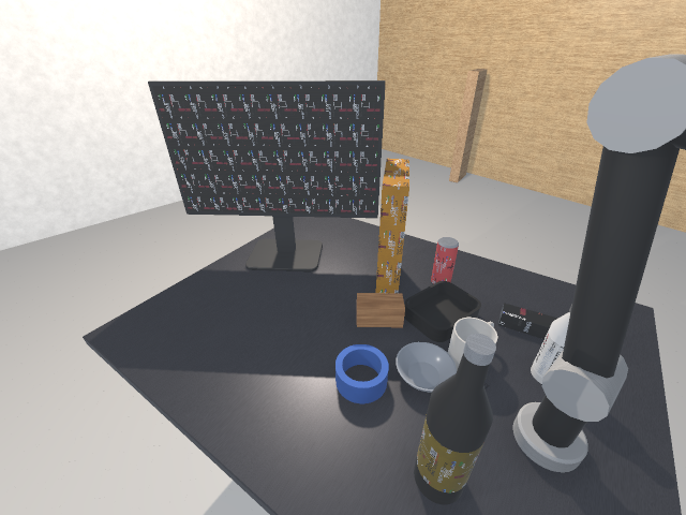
Input: For this image, determine the depth of the monitor seen at (276, 155). Measure in millimeters.
Output: 870 mm
Input: For this image, determine the depth of point (352, 483). Measure in millimeters.
Output: 514 mm
Input: For this image, determine the depth of the bottle seen at (456, 425). Measure in millimeters.
Output: 388 mm
Input: For this image, determine the depth of the box seen at (392, 224). Measure in millimeters.
Output: 730 mm
Input: For this image, determine the depth of the can seen at (445, 260). Measure in millimeters.
Output: 857 mm
